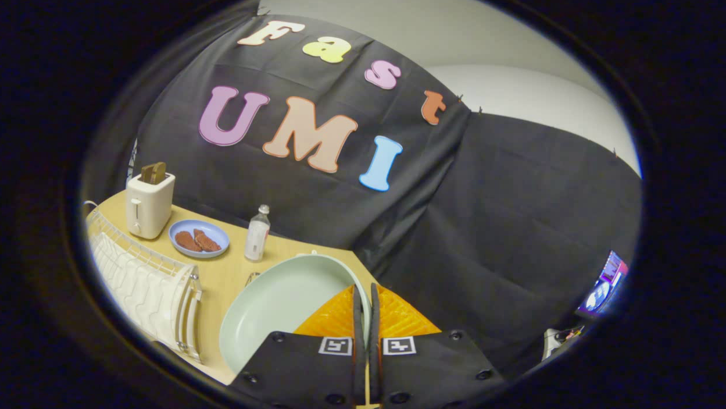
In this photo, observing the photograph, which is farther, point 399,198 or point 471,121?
point 471,121

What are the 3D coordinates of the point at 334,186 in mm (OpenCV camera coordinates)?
(-135, -98, 893)

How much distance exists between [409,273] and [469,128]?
1251mm

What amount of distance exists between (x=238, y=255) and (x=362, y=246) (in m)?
0.67

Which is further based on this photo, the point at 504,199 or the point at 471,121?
the point at 471,121

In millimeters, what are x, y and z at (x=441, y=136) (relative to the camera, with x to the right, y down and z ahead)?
(518, -524, 1119)

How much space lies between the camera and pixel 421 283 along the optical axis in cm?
97.6

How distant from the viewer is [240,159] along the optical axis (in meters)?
0.68

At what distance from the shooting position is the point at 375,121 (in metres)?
0.90

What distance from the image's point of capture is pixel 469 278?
2.675 feet

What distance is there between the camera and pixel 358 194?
0.96m

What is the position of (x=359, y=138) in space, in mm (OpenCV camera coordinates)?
(-19, -376, 890)

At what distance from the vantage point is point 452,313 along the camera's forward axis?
0.78 metres

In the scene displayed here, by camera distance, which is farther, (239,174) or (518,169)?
(518,169)

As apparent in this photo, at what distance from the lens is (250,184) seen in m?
0.72

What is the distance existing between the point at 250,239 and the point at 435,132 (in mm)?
1201

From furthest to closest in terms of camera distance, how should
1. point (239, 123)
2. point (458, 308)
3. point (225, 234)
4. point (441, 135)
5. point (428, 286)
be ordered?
point (441, 135), point (428, 286), point (458, 308), point (239, 123), point (225, 234)

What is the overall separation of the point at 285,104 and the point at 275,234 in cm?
68.7

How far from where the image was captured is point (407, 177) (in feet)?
3.38

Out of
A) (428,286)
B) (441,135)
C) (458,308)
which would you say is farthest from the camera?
(441,135)

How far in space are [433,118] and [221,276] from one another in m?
1.38

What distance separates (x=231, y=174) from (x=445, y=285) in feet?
4.03

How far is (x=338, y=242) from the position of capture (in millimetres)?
931
